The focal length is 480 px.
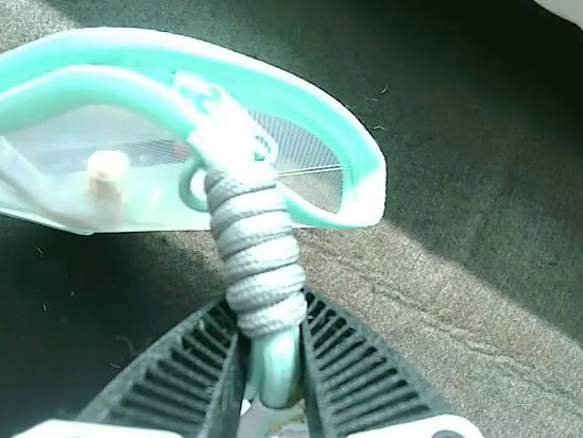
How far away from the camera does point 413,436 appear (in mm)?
76

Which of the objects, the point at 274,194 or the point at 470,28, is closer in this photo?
the point at 274,194

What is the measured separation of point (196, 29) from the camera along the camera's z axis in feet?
1.18

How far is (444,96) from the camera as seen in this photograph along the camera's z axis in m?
0.38

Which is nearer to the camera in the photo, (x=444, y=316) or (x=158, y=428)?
(x=158, y=428)

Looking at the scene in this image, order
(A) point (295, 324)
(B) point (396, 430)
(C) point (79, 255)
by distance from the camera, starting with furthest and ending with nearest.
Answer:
1. (C) point (79, 255)
2. (A) point (295, 324)
3. (B) point (396, 430)

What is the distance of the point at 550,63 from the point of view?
40.3 cm

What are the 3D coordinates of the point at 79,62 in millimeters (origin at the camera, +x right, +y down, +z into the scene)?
(-58, -43, 134)

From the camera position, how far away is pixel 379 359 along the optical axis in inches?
3.88

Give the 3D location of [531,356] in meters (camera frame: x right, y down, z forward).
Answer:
(0.171, 0.098, 0.336)

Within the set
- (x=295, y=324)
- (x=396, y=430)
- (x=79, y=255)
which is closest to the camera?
(x=396, y=430)

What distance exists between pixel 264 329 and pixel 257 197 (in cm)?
3.0

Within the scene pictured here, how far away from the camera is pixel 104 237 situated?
0.31m

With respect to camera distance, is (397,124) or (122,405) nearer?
(122,405)

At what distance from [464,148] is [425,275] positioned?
4.24 inches

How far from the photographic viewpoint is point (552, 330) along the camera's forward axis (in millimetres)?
343

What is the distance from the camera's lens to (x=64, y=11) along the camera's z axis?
344 mm

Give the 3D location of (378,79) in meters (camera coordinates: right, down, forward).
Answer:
(0.068, -0.109, 0.373)

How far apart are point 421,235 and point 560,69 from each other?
20.2 centimetres

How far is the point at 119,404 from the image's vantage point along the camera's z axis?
8.7cm

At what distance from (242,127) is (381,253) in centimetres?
23.6

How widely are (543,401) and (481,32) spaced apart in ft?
0.96

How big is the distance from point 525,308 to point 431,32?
0.23 metres
